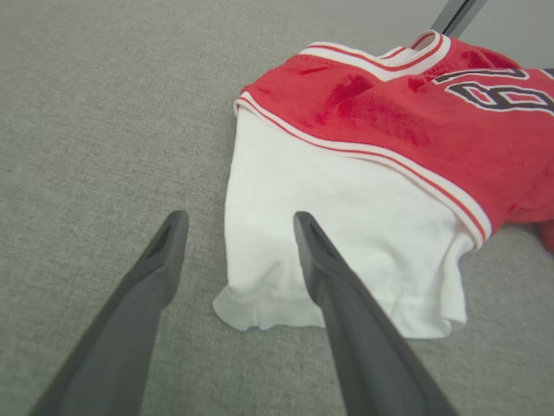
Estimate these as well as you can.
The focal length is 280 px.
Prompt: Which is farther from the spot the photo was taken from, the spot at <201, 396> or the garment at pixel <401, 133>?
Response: The garment at pixel <401, 133>.

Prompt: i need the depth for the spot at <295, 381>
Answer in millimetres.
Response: Approx. 116mm.

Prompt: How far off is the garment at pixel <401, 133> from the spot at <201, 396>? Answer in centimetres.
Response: Approx. 16.6cm.

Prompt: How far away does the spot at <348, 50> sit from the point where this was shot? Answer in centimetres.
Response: Approx. 19.8cm.

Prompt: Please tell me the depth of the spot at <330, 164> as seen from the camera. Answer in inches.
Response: Approx. 6.2in.

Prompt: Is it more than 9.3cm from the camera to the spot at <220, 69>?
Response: Yep.

